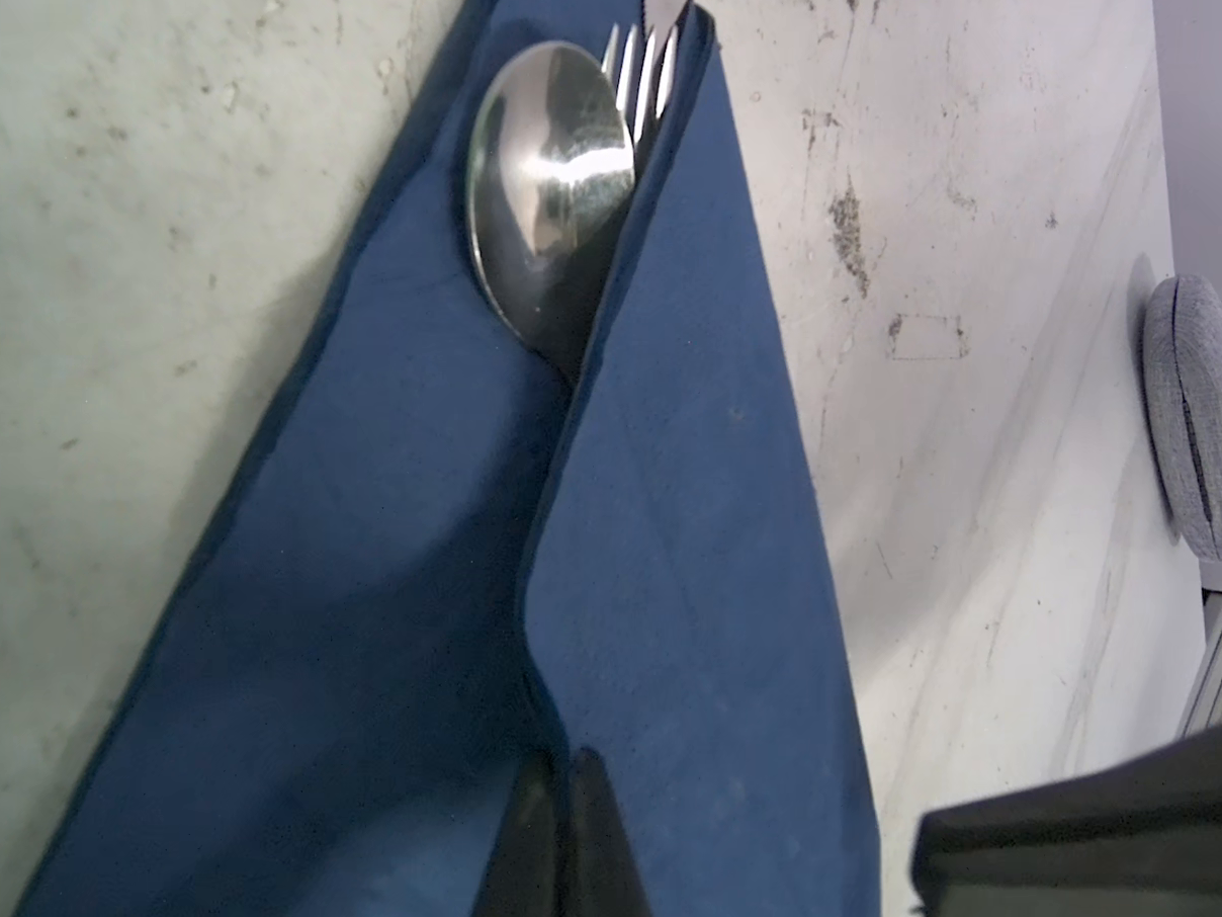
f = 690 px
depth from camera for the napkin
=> I'd say 0.103 metres.
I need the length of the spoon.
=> Roughly 0.046 metres at its longest.
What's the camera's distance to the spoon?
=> 0.112 metres or so.
